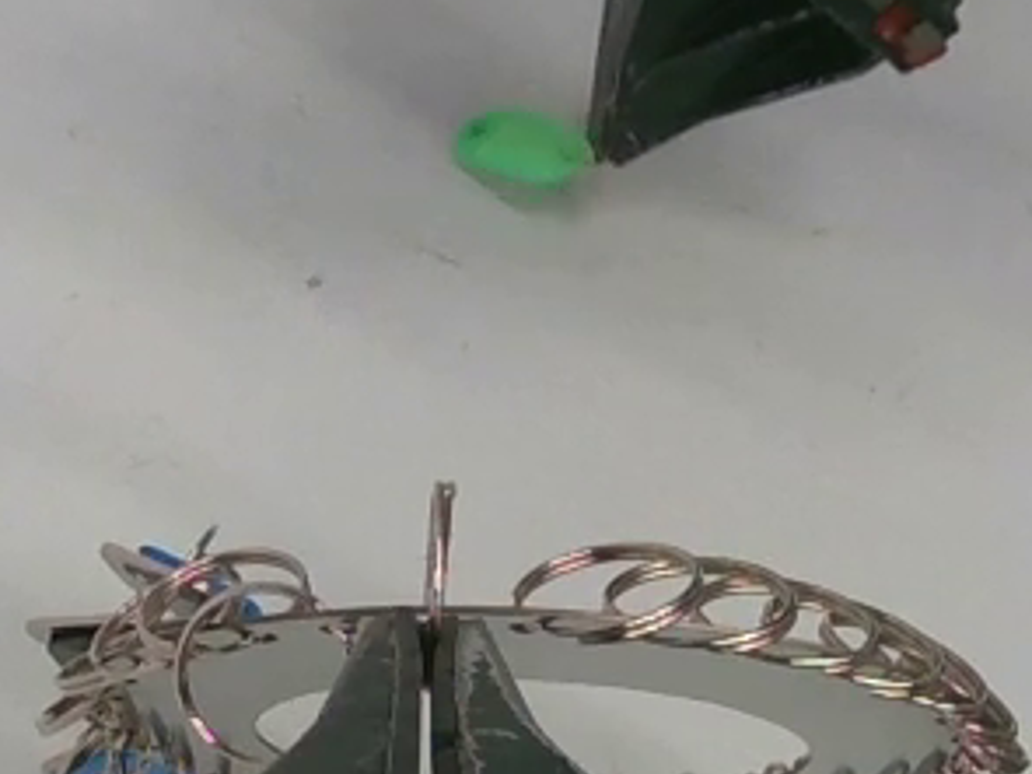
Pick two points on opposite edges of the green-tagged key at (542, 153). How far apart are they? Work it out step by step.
Real size ≈ 4.1 cm
Edge pixels: (456, 136), (594, 164)
Apparent size = √((594 − 456)² + (164 − 136)²) = 141 px
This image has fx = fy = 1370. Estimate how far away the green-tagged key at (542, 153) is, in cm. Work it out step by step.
Depth = focal length × real size ÷ apparent size = 1370 × 4.1 ÷ 141 = 39.8 cm
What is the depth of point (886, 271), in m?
0.39
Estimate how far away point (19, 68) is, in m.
0.41
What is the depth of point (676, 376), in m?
0.38
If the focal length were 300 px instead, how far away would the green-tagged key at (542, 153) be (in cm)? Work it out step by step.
Depth = focal length × real size ÷ apparent size = 300 × 4.1 ÷ 141 = 8.7 cm
